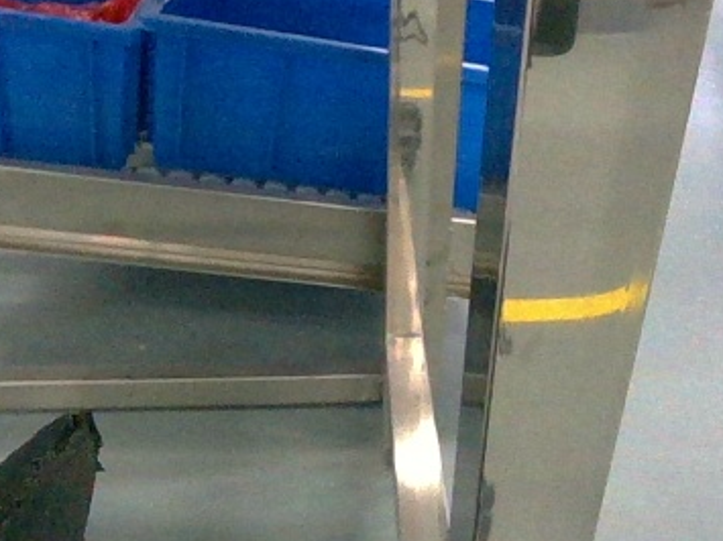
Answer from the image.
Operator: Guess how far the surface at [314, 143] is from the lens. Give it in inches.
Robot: 35.1 inches
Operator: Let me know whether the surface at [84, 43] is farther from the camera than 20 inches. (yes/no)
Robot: yes
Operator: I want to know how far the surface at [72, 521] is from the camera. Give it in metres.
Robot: 0.096 metres
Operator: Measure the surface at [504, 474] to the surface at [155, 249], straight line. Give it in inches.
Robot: 28.1 inches
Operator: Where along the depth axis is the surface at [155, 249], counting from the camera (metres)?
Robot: 0.893 metres
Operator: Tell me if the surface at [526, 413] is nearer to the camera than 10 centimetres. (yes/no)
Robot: no
